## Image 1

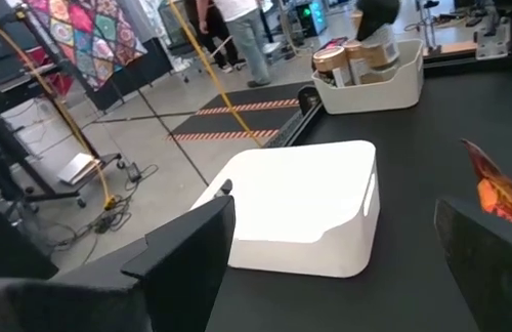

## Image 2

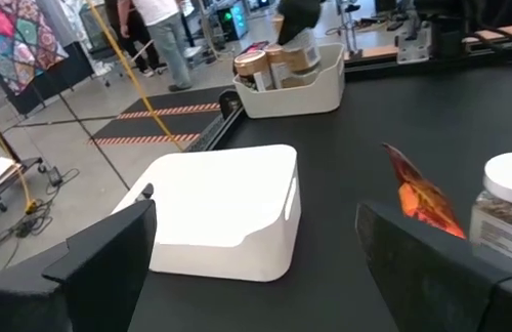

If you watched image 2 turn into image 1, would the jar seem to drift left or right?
right
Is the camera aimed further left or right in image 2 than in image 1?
right
